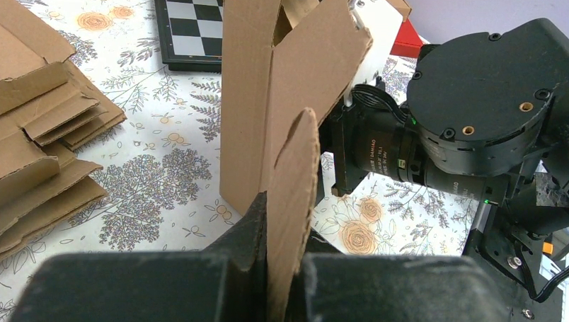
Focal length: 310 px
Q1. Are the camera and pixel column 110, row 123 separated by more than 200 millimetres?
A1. yep

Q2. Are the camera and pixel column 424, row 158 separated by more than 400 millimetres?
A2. nope

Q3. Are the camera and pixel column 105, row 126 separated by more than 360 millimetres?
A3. nope

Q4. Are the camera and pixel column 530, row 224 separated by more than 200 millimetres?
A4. yep

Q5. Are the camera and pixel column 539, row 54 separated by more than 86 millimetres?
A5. yep

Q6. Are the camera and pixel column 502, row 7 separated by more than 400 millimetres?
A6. yep

